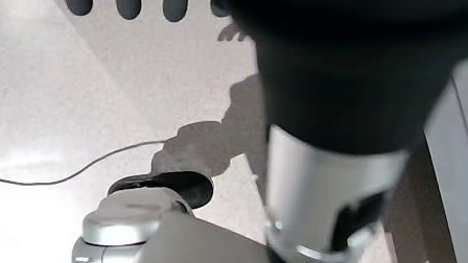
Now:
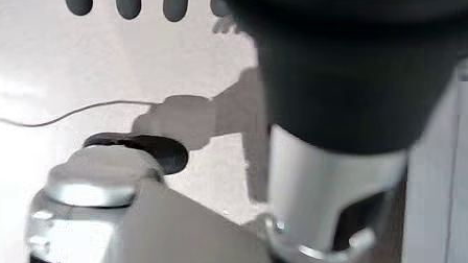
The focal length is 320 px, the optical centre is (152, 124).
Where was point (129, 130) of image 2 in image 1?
[148, 171]
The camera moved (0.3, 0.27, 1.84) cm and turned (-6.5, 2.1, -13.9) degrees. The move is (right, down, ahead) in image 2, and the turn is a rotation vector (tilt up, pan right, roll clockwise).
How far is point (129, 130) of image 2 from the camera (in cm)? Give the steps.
Same point in image 1: (148, 171)
Lens distortion: small
With the camera's turn undone = (148, 171) rotated by (6.5, -2.1, 13.9) degrees = (130, 131)
Disparity in x = 130 − 129 = 1 px, too small to triangulate
Depth ≈ 70.3 cm
